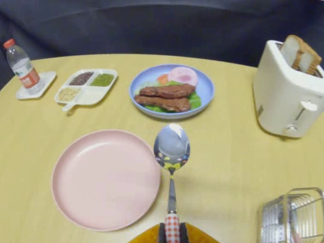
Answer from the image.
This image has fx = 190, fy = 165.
Query: What's the distance to the pink plate @ (x=105, y=179) from the camera position in metres? Digits only.
Result: 0.337
Query: What's the as-the-crow-flies distance from the white toaster @ (x=290, y=90) to point (x=251, y=216) in metres? Digits only.
Result: 0.276
Query: Please determine whether the white toaster @ (x=290, y=90) is closer to the camera than point (x=226, y=132). (yes/no)
Result: yes
Query: Kindly provide the distance between the yellow table @ (x=17, y=175) and the pink plate @ (x=105, y=179). (Unit: metres) Digits only.
Result: 0.242
Query: Could you estimate how far the yellow table @ (x=17, y=175) is from the camera in metres? Digits only.
Result: 0.345
